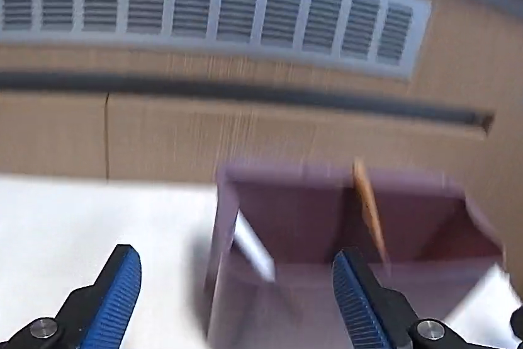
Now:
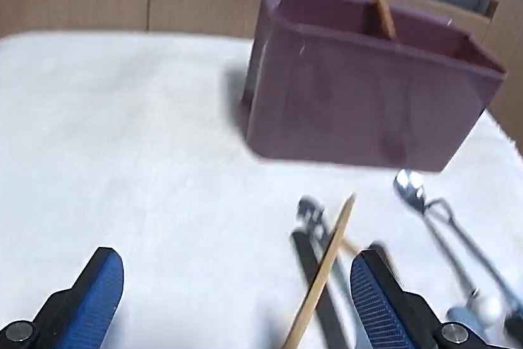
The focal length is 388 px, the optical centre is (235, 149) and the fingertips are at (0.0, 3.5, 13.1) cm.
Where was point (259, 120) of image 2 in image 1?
[221, 319]
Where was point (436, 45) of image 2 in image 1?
[424, 217]
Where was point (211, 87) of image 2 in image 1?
[172, 265]
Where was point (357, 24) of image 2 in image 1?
[334, 207]
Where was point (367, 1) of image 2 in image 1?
[346, 184]
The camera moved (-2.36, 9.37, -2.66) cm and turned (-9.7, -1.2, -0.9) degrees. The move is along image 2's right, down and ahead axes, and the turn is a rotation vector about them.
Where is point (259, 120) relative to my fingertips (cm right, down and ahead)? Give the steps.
In image 1: (221, 319)
Lens distortion: too large to triangulate
Estimated depth ~ 26.2 cm
Right of the camera = (x - centre x) * depth / focal length = (259 - 235) * 26.2 / 388 = 1.6 cm
Down from the camera = (y - centre y) * depth / focal length = (120 - 149) * 26.2 / 388 = -2.0 cm
Offset = (right, down, depth) - fingertips = (1.6, -2.0, 26.2) - (0.0, 3.5, 13.1) = (1.6, -5.5, 13.1) cm
Is that point where the fingertips would close? no
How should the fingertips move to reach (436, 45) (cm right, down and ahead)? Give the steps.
In image 1: (424, 217)
Lens distortion: too large to triangulate
Estimated depth ~ 29.3 cm
Right of the camera ~ 17.3 cm
Down from the camera ~ -8.9 cm
Offset = (right, down, depth) - fingertips = (17.3, -8.9, 29.3) - (0.0, 3.5, 13.1) = (17.3, -12.4, 16.2) cm
Is that point where the fingertips would close? no
